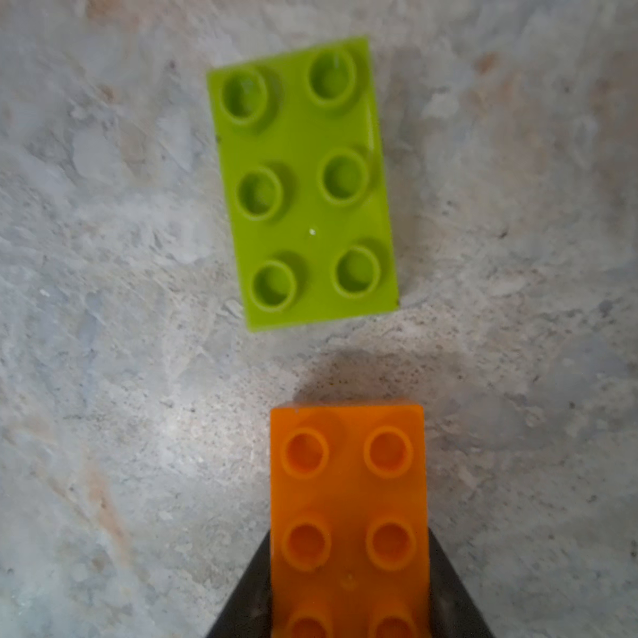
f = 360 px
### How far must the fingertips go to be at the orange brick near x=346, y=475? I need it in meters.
0.031 meters

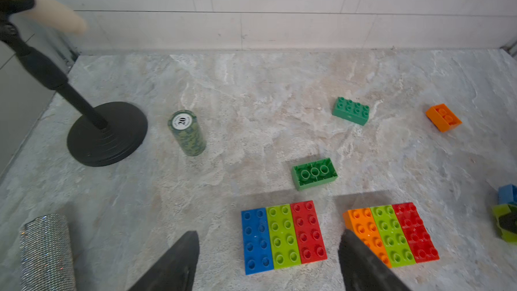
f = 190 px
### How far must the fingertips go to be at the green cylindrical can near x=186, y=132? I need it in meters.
0.208 meters

